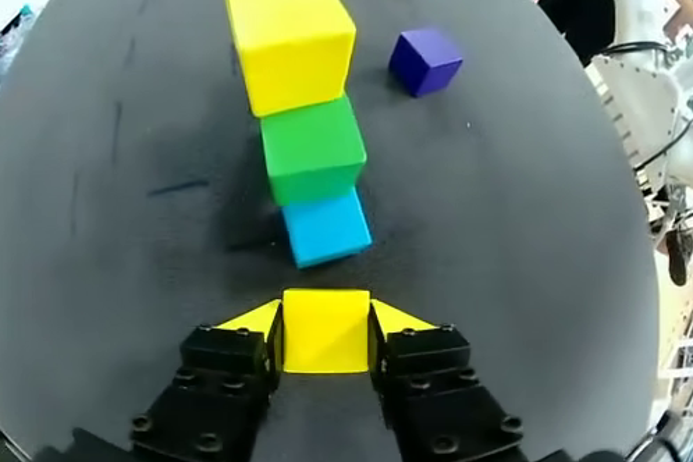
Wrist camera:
(1) Switching sharp focus from the yellow cube at pixel (x=326, y=322) to the purple cube at pixel (x=427, y=60), should the focus distance move nearer or farther?
Solution: farther
(2) Someone says the purple cube at pixel (x=427, y=60) is farther from the camera than the green cube at pixel (x=313, y=144). Are they right?
Solution: yes
